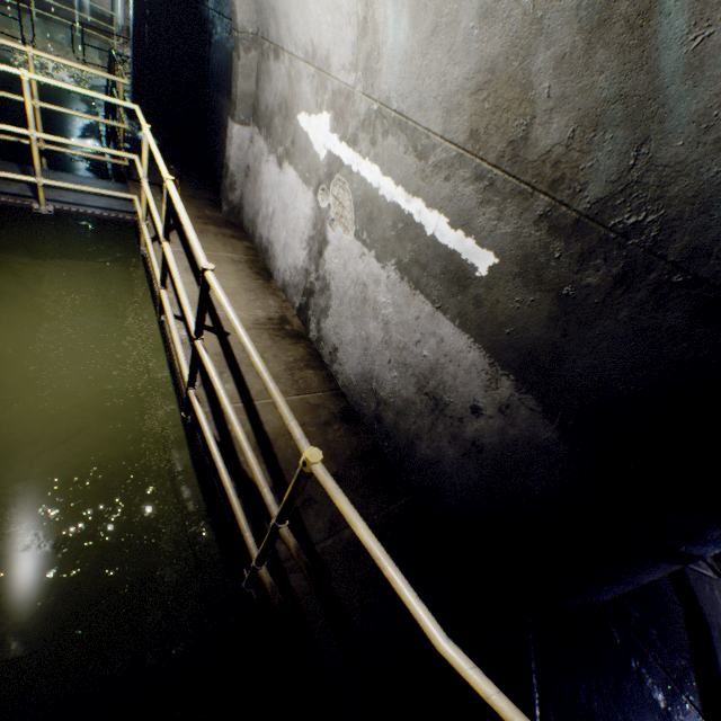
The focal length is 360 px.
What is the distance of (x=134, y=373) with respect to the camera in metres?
4.00

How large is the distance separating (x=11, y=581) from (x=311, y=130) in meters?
4.38

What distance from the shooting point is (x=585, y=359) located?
6.05ft

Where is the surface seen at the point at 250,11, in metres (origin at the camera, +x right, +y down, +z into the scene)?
(-1.26, -4.00, 4.14)

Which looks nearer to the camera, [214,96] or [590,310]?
[590,310]

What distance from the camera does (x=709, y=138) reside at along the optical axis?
125 cm

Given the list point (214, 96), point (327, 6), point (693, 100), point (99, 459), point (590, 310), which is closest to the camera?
point (693, 100)

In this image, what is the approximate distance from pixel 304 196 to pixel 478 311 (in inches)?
100

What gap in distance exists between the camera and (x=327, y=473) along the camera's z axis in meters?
1.31

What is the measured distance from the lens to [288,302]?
4391 mm

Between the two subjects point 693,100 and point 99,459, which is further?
point 99,459

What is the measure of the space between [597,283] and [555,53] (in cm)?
101

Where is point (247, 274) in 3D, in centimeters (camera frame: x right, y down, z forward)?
(-142, -108, 452)

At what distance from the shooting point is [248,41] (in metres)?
4.30

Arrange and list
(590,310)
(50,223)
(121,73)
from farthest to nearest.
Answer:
(50,223)
(121,73)
(590,310)

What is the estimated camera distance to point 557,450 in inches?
80.8

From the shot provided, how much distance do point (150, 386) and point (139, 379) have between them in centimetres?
16

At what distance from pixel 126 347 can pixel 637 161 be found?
15.7 feet

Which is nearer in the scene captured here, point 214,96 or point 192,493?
point 192,493

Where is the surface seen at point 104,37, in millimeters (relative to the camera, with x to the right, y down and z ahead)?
(-11286, -14213, 15875)

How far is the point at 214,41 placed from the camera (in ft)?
19.0

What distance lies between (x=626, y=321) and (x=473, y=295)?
2.74ft

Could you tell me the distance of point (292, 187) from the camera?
4094 millimetres
